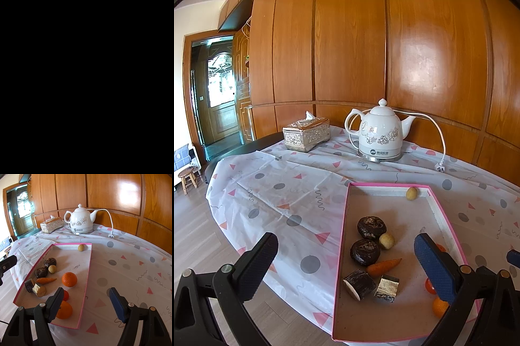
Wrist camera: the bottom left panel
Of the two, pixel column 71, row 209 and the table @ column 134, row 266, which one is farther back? Pixel column 71, row 209
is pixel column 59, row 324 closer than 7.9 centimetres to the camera No
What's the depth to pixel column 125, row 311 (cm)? 5.9 centimetres
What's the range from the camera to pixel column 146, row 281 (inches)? 8.3 inches
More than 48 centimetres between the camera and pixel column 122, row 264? No
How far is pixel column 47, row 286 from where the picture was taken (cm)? 20.6 centimetres
